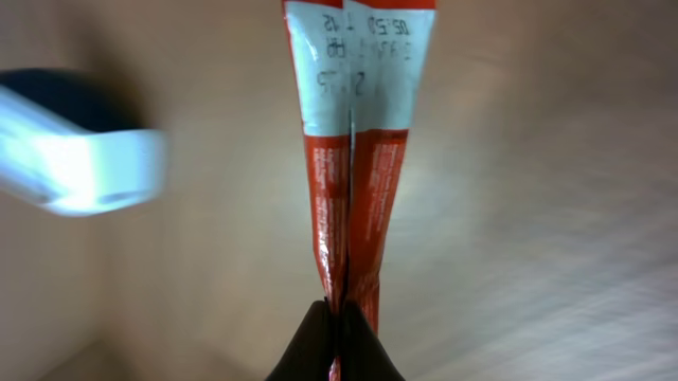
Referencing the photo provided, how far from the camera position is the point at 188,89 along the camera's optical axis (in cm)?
23.5

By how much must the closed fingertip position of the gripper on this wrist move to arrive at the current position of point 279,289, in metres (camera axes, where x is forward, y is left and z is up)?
(0.182, 0.045, -0.046)

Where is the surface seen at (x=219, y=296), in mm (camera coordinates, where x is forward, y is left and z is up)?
(342, 116, -108)

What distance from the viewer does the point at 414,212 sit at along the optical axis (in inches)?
6.88

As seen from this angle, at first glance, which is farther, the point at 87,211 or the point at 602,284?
the point at 87,211

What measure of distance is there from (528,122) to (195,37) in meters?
0.19

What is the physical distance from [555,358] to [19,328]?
0.82 m

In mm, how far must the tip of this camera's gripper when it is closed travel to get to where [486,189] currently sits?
92

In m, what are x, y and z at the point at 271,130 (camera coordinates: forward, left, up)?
(0.208, 0.039, 0.035)

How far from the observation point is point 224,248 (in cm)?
29.9

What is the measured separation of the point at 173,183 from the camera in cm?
30.0

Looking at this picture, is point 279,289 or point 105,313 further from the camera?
point 105,313

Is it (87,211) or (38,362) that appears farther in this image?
(38,362)

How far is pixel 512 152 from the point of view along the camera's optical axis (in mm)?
137

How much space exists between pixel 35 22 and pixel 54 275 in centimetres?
46.0

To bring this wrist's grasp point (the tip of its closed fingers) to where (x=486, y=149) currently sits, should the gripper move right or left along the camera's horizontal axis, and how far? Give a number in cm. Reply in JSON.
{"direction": "right", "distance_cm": 6.3}

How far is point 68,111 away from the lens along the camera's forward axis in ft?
0.83

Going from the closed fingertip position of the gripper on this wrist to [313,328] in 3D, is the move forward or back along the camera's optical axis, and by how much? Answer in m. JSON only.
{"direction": "back", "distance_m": 0.021}

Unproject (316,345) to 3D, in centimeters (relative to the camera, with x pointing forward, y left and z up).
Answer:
(6.7, 0.4, -3.1)

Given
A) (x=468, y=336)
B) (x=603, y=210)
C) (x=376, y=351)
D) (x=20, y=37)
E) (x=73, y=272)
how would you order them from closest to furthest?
1. (x=376, y=351)
2. (x=603, y=210)
3. (x=468, y=336)
4. (x=20, y=37)
5. (x=73, y=272)

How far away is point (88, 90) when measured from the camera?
28.5 centimetres

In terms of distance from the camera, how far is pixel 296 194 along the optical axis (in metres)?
0.22

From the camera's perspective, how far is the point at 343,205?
0.08m

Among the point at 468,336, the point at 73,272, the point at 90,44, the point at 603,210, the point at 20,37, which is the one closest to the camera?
the point at 603,210

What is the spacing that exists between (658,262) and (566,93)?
7.2 centimetres

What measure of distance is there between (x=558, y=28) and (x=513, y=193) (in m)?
0.06

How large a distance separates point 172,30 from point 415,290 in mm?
222
